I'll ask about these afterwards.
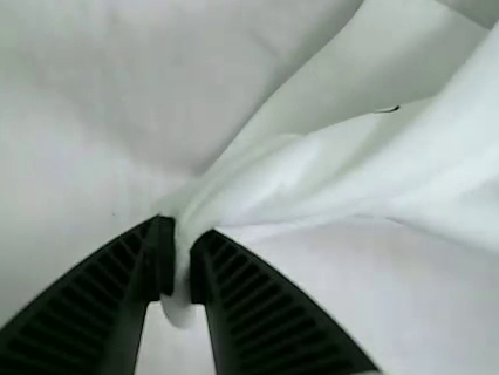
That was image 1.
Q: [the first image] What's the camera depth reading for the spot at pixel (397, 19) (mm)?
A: 185
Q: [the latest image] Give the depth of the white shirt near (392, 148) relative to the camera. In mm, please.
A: 162
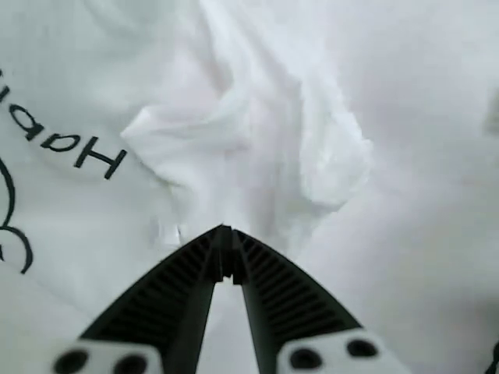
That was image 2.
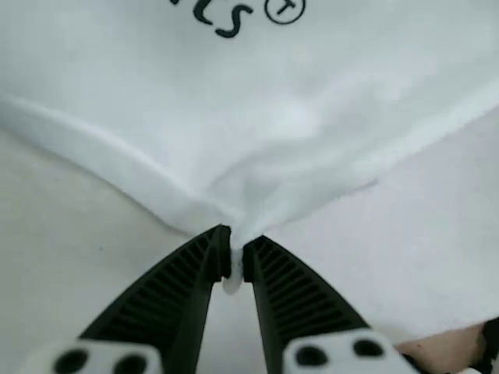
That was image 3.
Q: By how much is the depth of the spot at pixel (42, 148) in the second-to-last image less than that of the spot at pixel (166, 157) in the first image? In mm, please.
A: 28
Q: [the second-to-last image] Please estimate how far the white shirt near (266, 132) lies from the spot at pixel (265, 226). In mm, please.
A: 52
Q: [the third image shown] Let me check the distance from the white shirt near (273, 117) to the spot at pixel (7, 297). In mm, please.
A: 160
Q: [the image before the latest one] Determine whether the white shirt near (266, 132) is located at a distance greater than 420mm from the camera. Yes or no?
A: no
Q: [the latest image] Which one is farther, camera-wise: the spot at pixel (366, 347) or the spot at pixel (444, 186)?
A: spot at pixel (444, 186)
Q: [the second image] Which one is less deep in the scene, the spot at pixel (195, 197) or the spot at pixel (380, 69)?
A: spot at pixel (380, 69)
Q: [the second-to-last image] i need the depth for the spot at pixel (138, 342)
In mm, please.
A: 81
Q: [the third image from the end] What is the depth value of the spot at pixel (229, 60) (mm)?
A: 194
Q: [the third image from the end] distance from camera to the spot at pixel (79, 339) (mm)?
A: 92
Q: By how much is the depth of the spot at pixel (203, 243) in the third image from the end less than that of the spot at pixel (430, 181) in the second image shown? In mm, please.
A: 52
